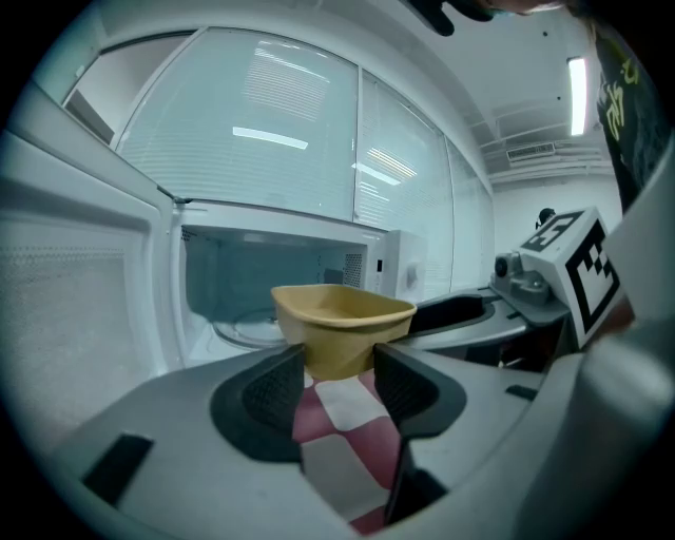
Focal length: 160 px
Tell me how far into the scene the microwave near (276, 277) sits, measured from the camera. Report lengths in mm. 462 millimetres
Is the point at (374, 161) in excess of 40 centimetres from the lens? yep
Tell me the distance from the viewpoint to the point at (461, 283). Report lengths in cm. 132.6 centimetres
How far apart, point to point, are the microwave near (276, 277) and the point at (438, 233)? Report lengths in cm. 113.5 centimetres
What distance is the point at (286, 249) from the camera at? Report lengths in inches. 18.3 inches
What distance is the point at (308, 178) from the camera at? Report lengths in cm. 58.2 centimetres
